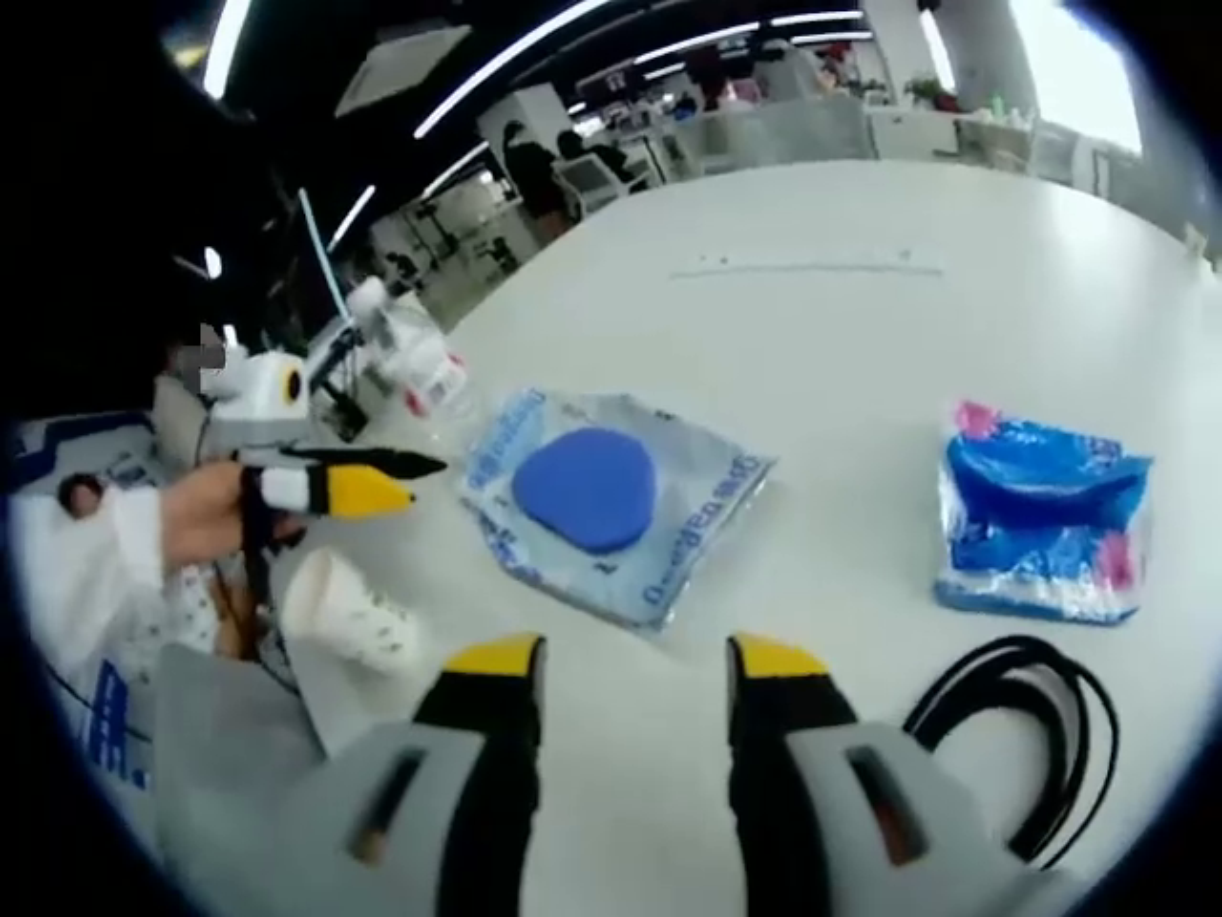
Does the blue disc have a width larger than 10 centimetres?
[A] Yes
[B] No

B

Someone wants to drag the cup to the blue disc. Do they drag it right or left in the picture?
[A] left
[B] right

B

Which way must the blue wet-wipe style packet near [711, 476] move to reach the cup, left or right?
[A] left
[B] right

A

